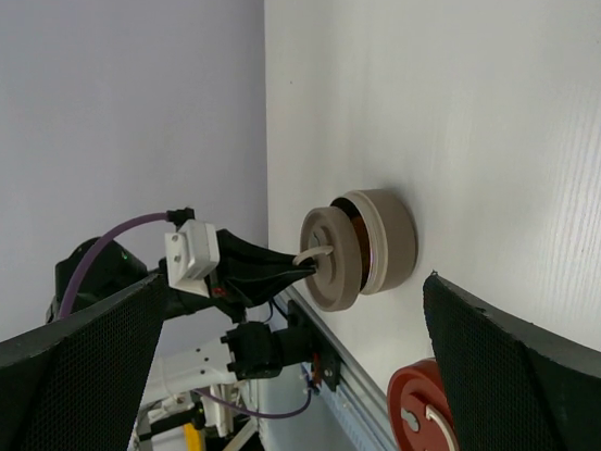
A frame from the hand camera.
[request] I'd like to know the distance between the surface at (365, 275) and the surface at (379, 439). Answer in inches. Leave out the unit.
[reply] 10.7
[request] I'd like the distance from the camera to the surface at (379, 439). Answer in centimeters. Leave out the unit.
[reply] 56.8
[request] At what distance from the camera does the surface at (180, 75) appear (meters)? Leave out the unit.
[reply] 0.803
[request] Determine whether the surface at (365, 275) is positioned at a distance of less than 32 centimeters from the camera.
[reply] no
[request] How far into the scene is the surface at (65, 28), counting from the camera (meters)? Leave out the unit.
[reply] 0.710
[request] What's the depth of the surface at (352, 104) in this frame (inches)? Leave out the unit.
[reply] 20.5
